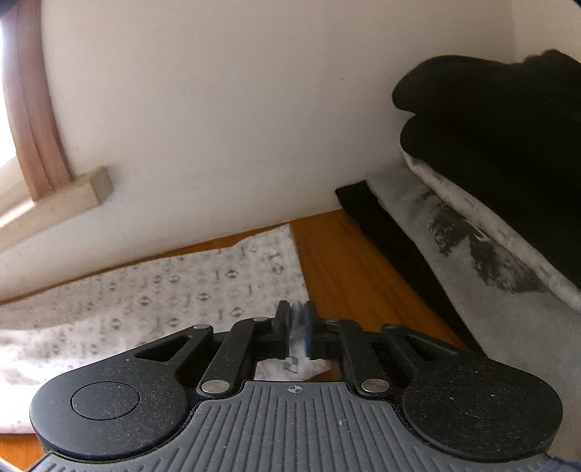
(1) Find the depth of the point at 251,172.
Solution: It's 0.254 m away.
(2) is the camera less than 0.2 m away from the point at 135,245
Solution: No.
(3) If I'm looking through this camera, how far away is the point at 378,308?
Solution: It's roughly 0.185 m from the lens.
(4) In this image, which is closer: the point at 450,331 or the point at 206,288?
Solution: The point at 450,331.
(5) For my depth test, please say which of the point at 409,91 and the point at 230,371 is the farther object.
Solution: The point at 409,91 lies farther out.
